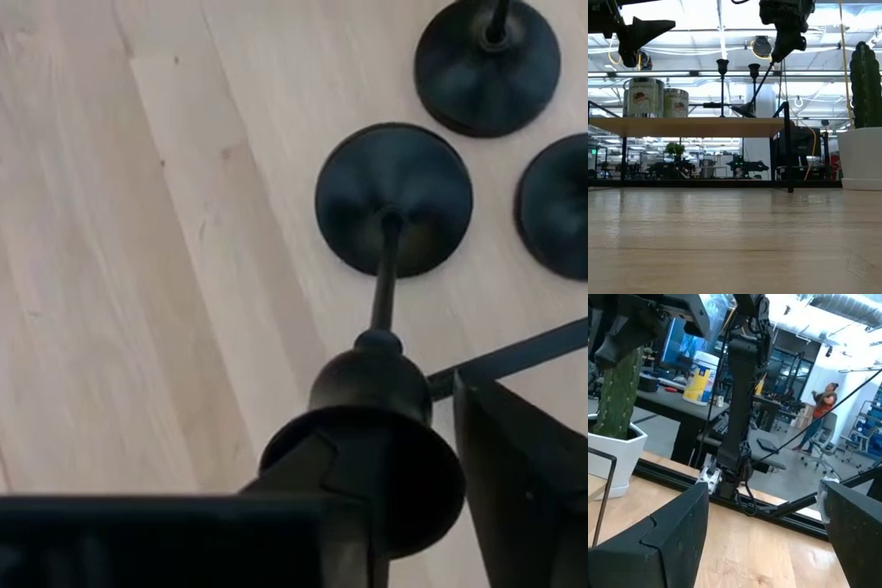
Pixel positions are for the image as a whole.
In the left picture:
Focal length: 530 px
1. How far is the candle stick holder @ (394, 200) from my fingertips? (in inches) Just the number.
5.0
